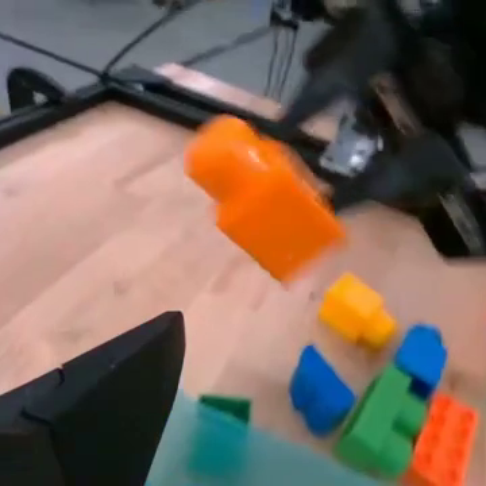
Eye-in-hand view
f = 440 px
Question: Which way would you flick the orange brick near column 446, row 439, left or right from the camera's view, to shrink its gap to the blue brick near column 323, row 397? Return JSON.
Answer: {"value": "left"}

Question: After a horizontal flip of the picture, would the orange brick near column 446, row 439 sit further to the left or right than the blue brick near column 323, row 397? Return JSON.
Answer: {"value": "left"}

